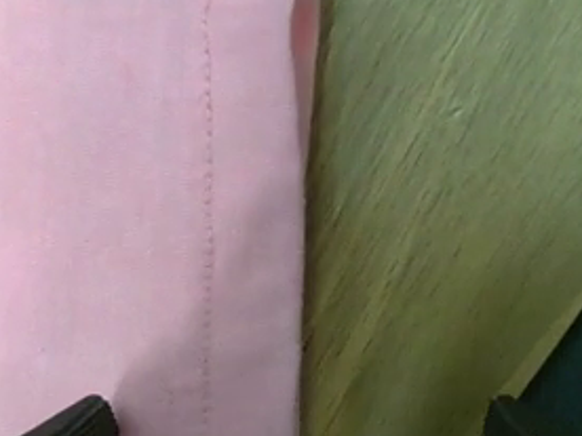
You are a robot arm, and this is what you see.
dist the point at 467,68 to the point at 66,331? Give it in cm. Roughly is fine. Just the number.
9
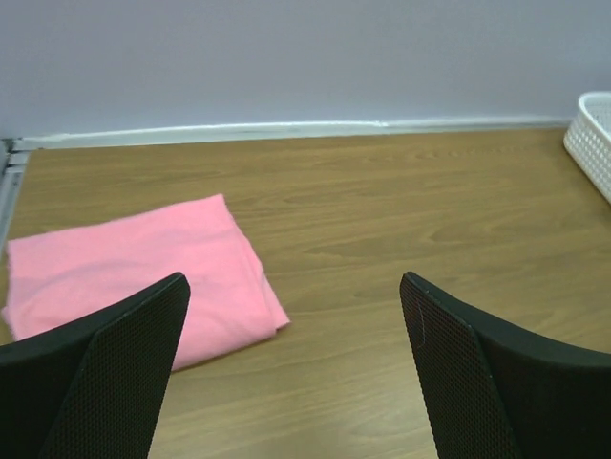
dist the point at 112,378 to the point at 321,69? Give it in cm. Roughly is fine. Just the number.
60
